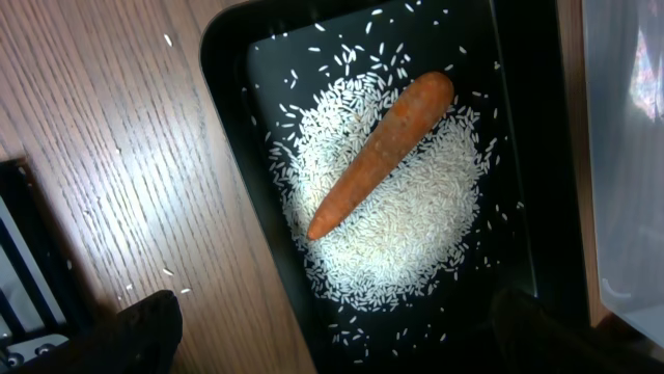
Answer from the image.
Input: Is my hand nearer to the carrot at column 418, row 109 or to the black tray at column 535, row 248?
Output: Comparing the carrot with the black tray at column 535, row 248, the fingertips are nearer to the carrot.
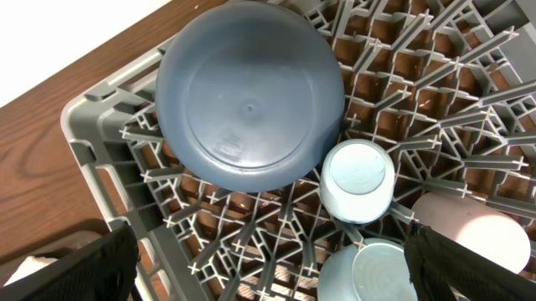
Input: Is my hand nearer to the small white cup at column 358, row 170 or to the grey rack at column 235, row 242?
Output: Comparing the small white cup at column 358, row 170 with the grey rack, the fingertips are nearer to the small white cup.
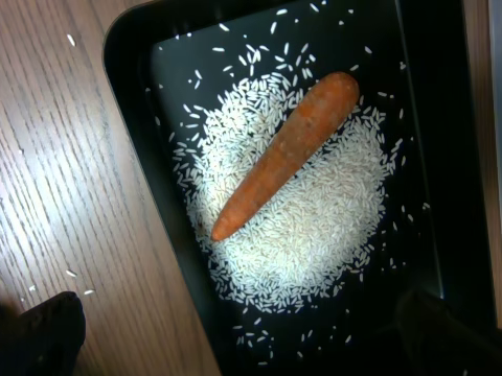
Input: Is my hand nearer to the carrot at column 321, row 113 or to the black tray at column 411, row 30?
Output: Comparing the carrot with the black tray at column 411, row 30, the fingertips are nearer to the carrot.
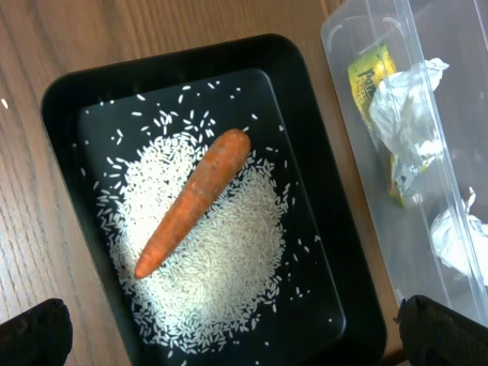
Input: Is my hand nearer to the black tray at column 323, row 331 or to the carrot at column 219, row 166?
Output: Comparing the black tray with the carrot, the fingertips are nearer to the carrot.
